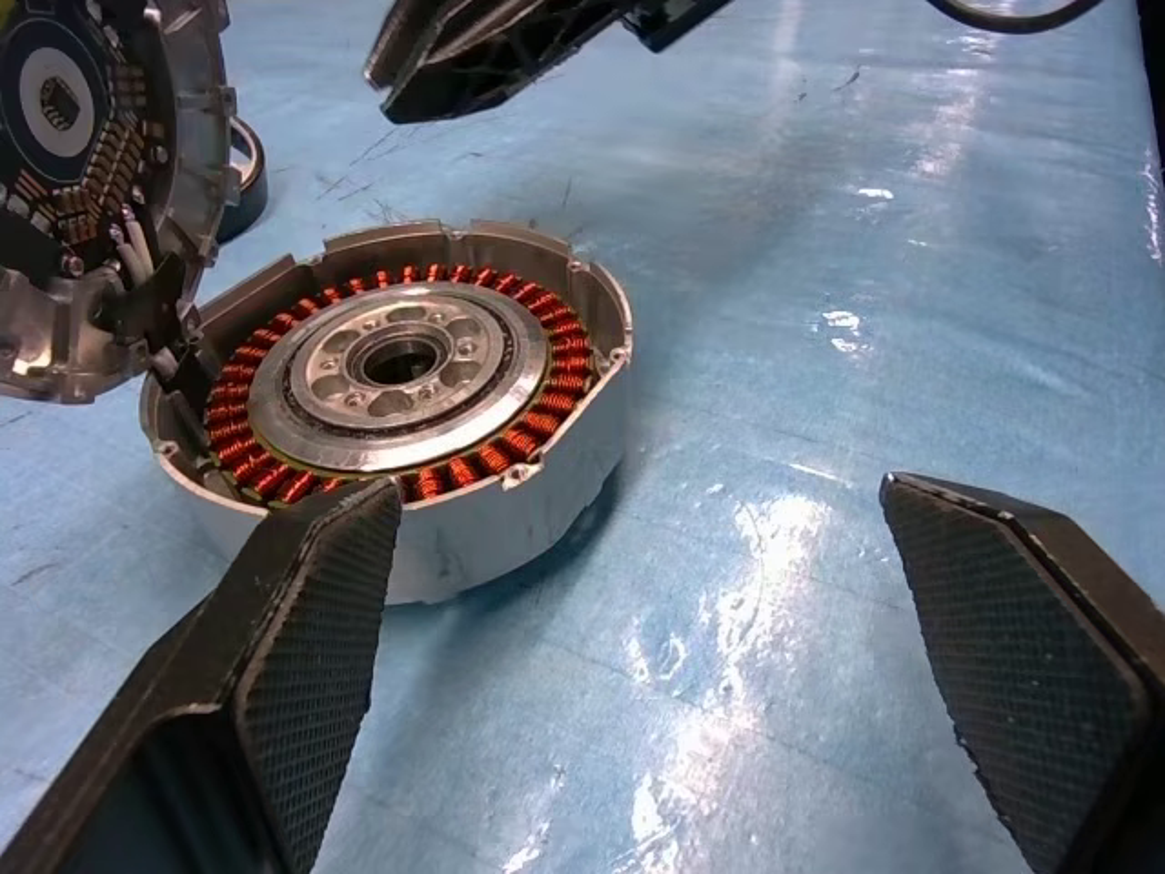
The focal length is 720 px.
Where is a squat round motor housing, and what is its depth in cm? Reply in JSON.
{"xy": [443, 359], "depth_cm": 14.5}
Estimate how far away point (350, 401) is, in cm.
13.7
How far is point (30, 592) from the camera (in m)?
0.141
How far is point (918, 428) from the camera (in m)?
0.166
